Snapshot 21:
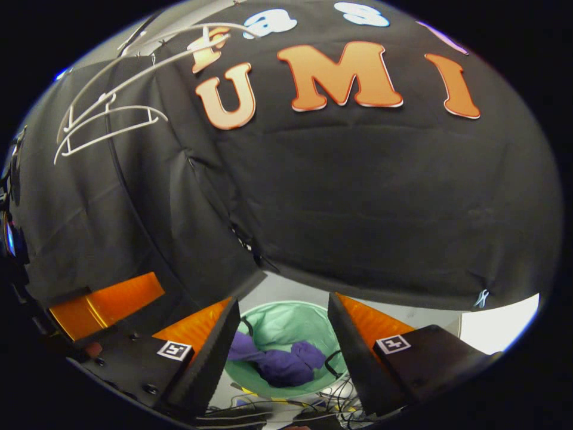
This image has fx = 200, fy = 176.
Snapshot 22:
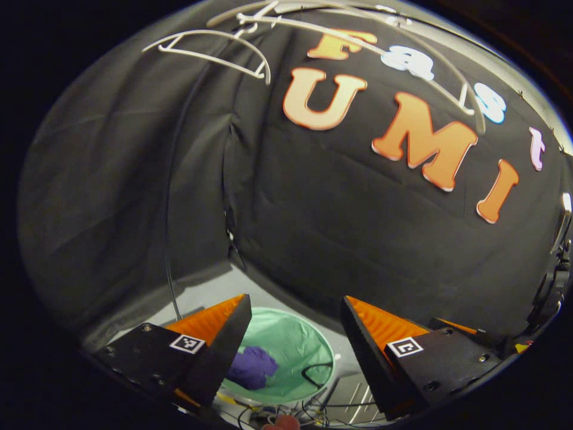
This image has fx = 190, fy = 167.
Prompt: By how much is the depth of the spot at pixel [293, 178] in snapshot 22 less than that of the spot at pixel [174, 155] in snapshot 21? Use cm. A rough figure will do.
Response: 20cm

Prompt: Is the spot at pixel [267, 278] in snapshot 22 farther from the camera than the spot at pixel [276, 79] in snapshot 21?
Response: yes

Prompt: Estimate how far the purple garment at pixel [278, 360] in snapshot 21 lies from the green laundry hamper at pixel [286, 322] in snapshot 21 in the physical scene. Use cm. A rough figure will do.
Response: roughly 14cm

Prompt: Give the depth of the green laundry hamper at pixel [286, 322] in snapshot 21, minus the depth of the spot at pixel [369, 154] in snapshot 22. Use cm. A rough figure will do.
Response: -8cm

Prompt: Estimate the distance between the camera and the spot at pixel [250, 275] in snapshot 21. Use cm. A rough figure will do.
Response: roughly 112cm

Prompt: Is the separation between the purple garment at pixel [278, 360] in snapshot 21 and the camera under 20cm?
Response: no

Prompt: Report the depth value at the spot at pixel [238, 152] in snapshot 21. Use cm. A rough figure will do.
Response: roughly 79cm

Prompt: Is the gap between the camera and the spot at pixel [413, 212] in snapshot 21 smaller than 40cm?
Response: no

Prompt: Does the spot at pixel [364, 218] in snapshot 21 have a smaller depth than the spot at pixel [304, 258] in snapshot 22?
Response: yes

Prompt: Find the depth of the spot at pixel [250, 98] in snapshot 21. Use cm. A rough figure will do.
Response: roughly 60cm

